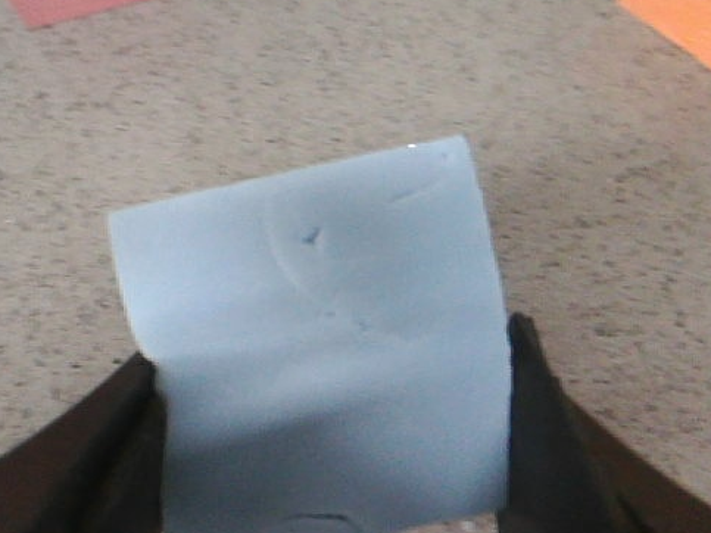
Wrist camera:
distance from camera to the held block at (320, 359): 108 mm
range to point (451, 155): 115 mm
real distance the held block at (320, 359) to point (93, 99): 202 mm
point (595, 426) observed depth: 94 mm
